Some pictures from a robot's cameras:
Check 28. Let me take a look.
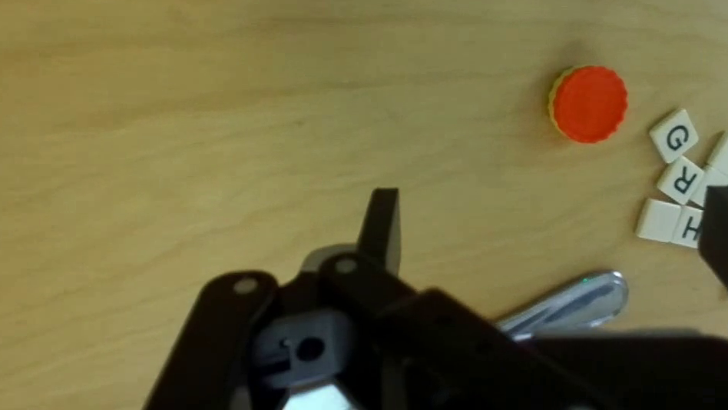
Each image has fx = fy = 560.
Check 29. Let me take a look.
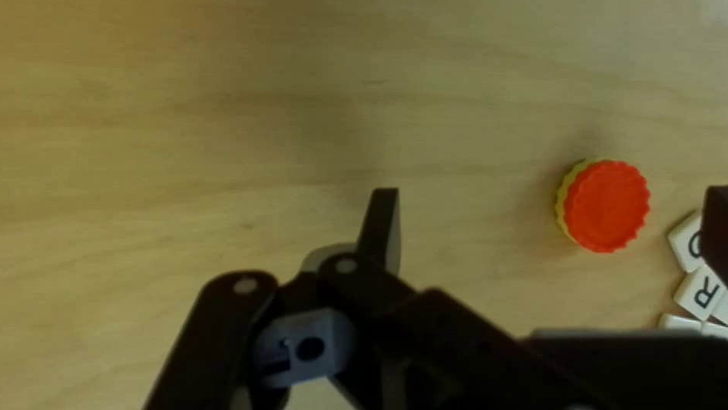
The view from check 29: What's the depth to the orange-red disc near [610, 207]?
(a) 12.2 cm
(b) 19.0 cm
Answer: b
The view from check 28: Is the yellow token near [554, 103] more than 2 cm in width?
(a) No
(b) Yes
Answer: b
